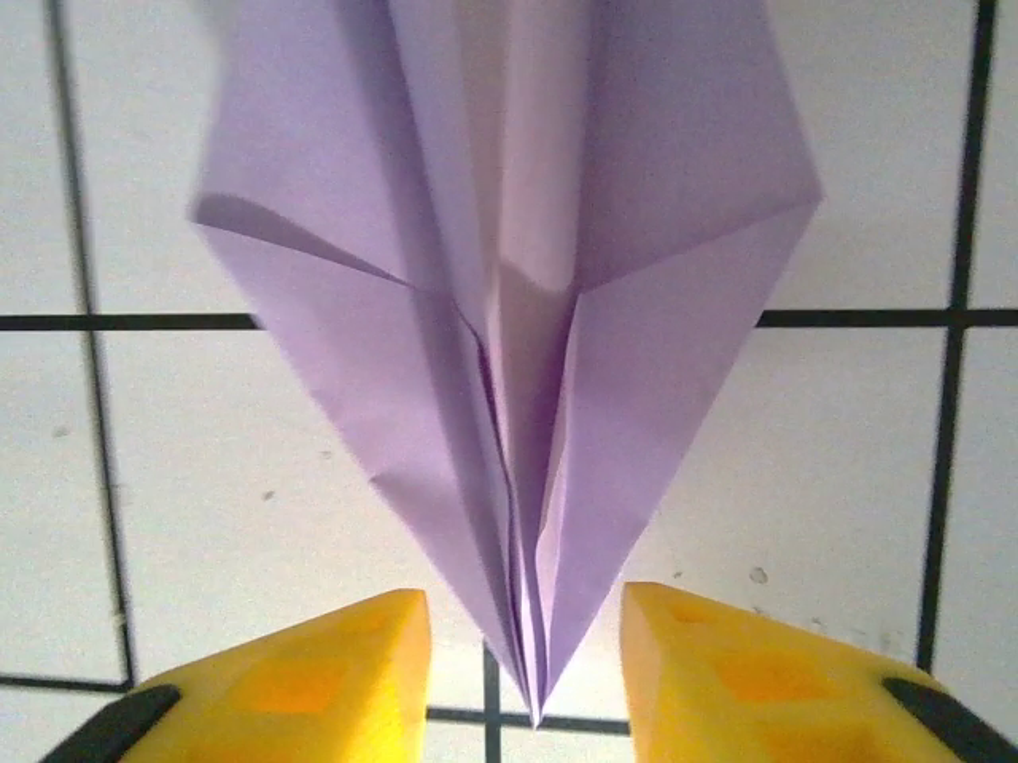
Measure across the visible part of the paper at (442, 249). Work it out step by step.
Actual span ≈ 12.9 cm
Edges: (213, 127), (714, 395)
Apparent span = √((714 − 213)² + (395 − 127)²) = 568 px
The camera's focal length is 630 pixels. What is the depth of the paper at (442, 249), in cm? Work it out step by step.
Depth = focal length × actual span / apparent span = 630 × 12.9 / 568 = 14.3 cm
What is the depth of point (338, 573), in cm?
15.7
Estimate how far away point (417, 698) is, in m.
0.086
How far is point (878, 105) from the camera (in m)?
0.126
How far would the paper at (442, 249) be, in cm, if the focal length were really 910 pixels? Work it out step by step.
Depth = focal length × actual span / apparent span = 910 × 12.9 / 568 = 20.7 cm
